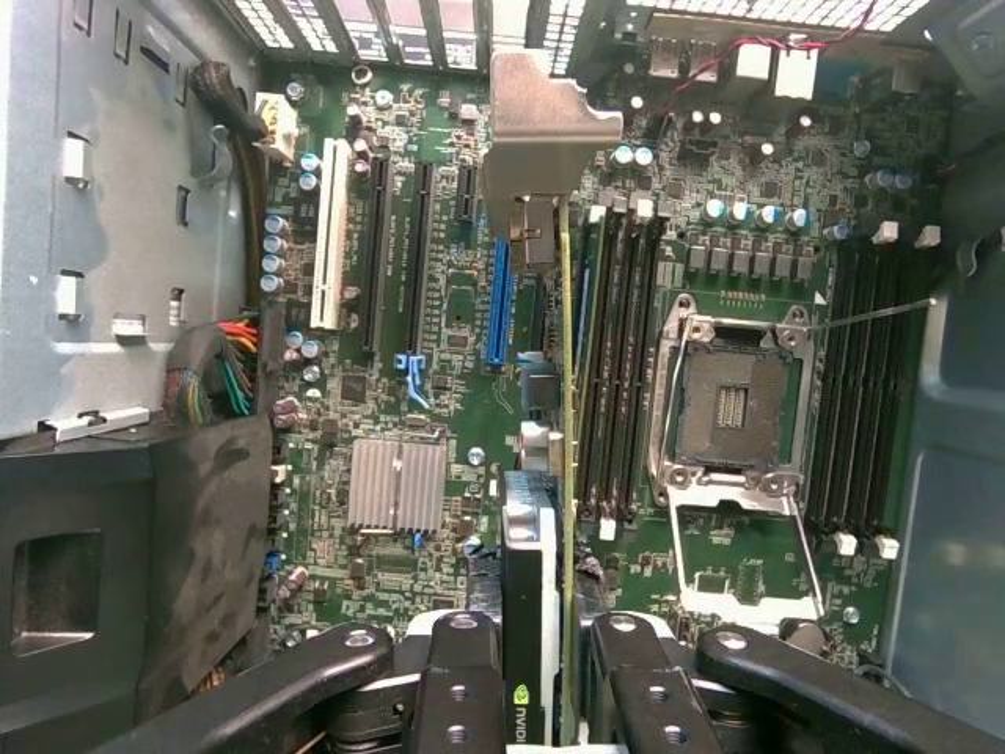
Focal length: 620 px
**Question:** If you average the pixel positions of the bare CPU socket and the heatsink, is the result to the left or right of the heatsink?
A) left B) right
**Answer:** B

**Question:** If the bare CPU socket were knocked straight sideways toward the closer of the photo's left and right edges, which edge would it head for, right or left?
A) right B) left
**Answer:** A

